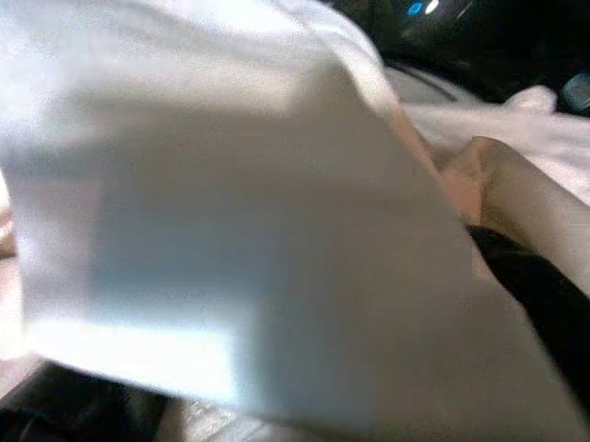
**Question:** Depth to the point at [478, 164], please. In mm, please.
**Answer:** 104 millimeters.

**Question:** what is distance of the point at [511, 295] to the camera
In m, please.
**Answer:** Around 0.067 meters.

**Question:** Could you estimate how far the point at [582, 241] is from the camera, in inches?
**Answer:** About 3.1 inches from the camera.

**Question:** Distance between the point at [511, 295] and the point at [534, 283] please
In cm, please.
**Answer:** That's roughly 0.4 centimeters.

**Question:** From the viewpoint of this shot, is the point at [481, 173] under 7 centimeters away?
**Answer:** no

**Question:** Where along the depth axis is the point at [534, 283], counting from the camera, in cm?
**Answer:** Somewhere near 6.5 centimeters.

